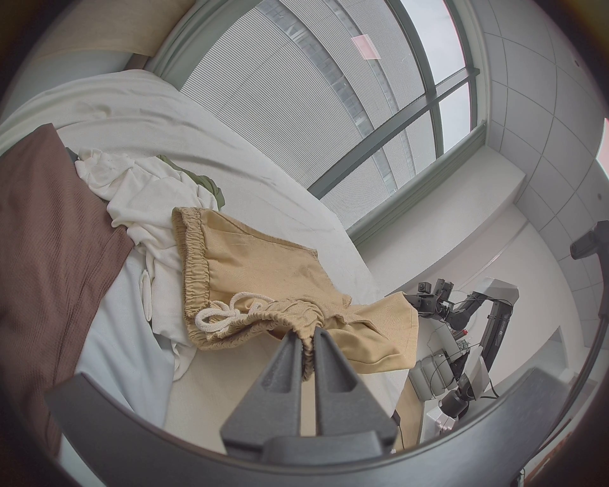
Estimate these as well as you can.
Less than 8 centimetres between the lens and pixel x=154, y=201? Write 1 for yes and 0 for no.
Answer: 0
Where along the depth axis is pixel x=209, y=330, counting from the camera? Round it. Say it as you would aloud.
Answer: twelve centimetres
Does pixel x=299, y=150 lie beyond 60 centimetres of the camera? Write 1 for yes and 0 for no.
Answer: 1
the depth at pixel x=365, y=103? Round it. Say it as you would aloud.
Answer: one hundred four centimetres
pixel x=183, y=321 or pixel x=189, y=118 nearer to camera
Answer: pixel x=183, y=321
distance from camera to pixel x=185, y=316? Round it. Say it as you would aloud.
Answer: fourteen centimetres
